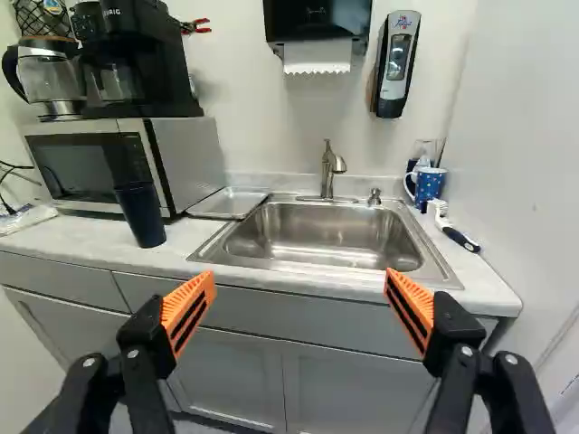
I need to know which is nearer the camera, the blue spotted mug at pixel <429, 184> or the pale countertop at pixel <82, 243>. pale countertop
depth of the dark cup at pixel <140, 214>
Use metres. 0.545
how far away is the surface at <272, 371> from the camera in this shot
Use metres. 0.634
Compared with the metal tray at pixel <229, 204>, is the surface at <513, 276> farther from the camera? No.
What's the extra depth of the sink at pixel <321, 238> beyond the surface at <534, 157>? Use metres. 0.532
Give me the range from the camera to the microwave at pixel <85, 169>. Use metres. 0.676
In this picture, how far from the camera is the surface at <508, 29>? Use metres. 0.472
